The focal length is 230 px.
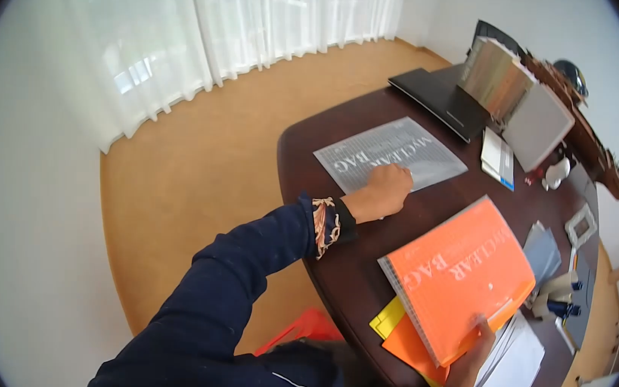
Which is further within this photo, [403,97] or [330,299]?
[403,97]

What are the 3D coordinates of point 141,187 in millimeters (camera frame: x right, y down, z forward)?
(-1125, -42, 1264)

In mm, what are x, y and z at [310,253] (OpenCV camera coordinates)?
(1, 91, 349)

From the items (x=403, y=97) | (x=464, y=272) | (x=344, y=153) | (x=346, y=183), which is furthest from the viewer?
(x=403, y=97)

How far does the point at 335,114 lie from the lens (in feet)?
2.042

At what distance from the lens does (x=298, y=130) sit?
580 millimetres

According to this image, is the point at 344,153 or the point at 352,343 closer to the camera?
the point at 352,343

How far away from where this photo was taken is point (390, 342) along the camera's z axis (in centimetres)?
32.5

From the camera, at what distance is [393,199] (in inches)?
15.47

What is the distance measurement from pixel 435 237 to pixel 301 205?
25.5 centimetres

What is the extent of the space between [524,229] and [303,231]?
62.1cm

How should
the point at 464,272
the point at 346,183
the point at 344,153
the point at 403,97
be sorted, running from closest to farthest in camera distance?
the point at 464,272 → the point at 346,183 → the point at 344,153 → the point at 403,97

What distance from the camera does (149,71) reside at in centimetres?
154.8

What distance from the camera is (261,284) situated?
30.7 cm

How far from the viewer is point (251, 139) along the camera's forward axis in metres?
1.713

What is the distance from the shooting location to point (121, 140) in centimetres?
157.8

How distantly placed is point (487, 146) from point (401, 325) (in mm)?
594

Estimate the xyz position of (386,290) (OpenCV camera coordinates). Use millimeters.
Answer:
(139, 173, 376)

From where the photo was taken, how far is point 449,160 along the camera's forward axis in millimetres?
507

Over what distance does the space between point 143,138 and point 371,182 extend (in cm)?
206.5

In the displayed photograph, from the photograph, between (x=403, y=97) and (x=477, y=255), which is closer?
(x=477, y=255)

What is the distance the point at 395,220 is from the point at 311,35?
99.92 inches

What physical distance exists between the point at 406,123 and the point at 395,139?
0.083m
